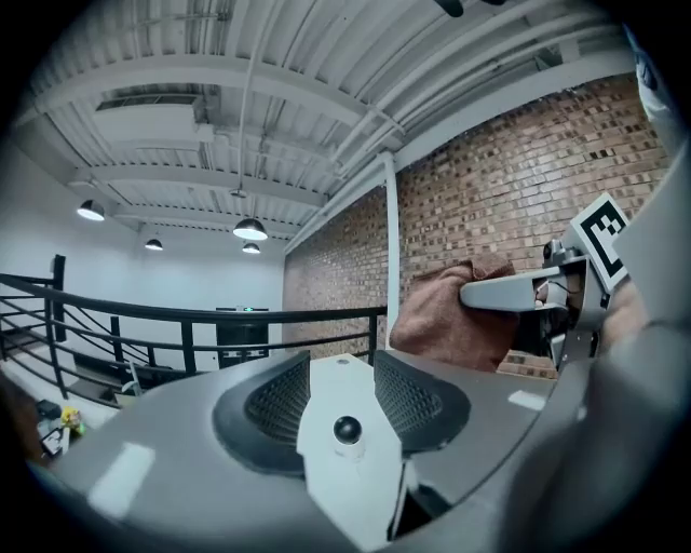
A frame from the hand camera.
How far is pixel (222, 180) from the cloth at (447, 314)? Roughly is fine. Tell me briefly. Answer: I'd say 3.2 meters.
camera distance: pixel (351, 285) less than pixel (358, 314)? Answer: no
